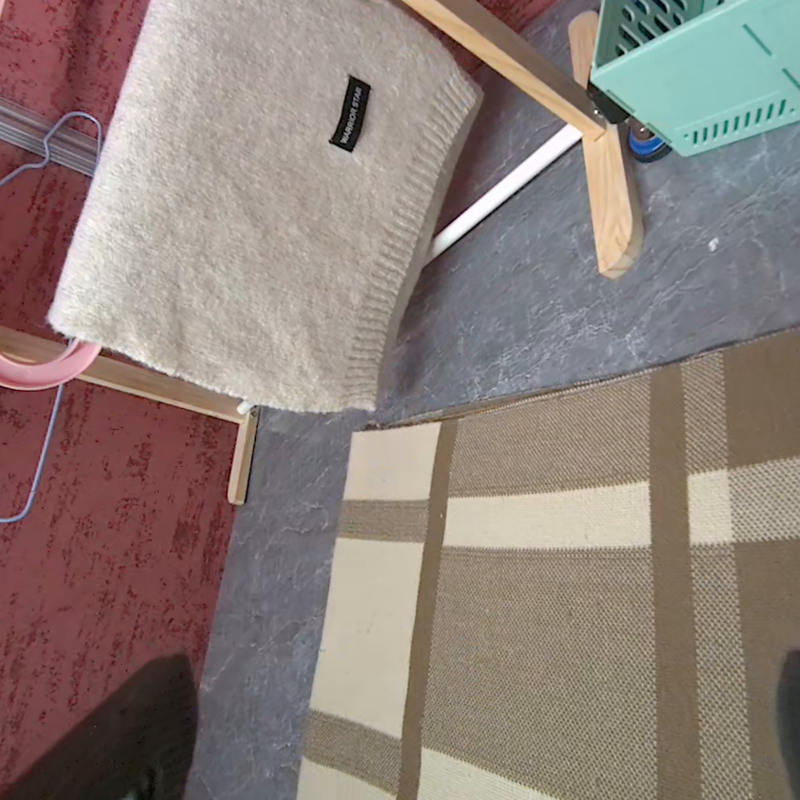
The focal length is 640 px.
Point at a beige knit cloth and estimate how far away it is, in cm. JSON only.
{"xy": [250, 243], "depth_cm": 42.3}
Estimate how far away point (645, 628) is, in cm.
31.2
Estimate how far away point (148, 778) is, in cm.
8.4
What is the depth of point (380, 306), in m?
0.479
